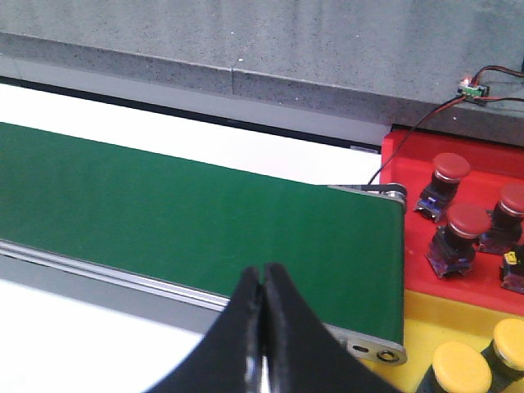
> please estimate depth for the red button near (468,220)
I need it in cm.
37.2 cm
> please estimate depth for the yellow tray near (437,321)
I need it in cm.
37.7 cm
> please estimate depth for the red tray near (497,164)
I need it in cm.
52.5 cm
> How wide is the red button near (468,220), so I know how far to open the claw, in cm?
3.6 cm
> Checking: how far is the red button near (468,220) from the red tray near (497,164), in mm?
201 mm
